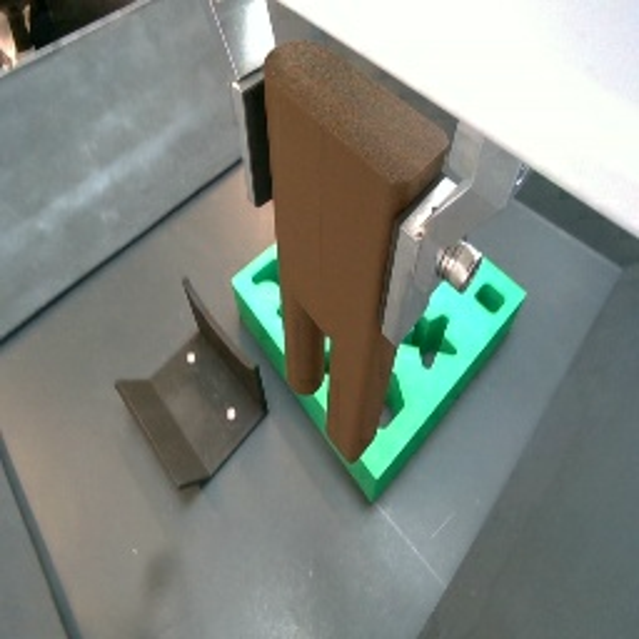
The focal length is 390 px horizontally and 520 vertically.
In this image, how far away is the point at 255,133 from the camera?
141mm

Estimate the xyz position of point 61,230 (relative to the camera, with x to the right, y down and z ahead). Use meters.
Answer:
(-0.328, -0.087, 0.505)

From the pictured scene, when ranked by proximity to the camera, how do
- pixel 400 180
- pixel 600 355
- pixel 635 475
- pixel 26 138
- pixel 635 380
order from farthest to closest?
pixel 26 138 > pixel 600 355 > pixel 635 380 > pixel 635 475 > pixel 400 180

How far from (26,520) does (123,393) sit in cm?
12.9

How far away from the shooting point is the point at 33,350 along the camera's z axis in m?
0.47

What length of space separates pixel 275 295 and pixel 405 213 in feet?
1.08

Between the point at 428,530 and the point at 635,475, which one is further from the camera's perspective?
the point at 428,530

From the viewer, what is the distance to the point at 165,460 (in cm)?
36.4

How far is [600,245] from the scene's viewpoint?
1.626ft

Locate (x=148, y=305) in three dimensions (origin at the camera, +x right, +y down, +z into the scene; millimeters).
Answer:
(-209, -13, 496)

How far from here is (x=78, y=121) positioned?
1.703 ft

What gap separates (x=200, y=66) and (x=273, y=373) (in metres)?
0.39

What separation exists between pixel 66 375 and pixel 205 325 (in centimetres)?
18.2

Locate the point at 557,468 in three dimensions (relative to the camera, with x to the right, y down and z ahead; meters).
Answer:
(0.218, 0.099, 0.342)

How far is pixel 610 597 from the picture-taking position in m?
0.25

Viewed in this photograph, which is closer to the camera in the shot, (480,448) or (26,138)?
(480,448)

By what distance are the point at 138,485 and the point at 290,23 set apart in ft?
1.96

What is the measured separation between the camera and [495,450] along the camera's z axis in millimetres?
390

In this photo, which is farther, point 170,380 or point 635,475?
point 170,380

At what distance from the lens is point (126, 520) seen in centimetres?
37.6

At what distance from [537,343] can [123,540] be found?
18.36 inches

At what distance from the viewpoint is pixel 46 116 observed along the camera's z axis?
0.50 metres

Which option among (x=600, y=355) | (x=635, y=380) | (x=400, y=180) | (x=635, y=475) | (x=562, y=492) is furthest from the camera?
(x=600, y=355)
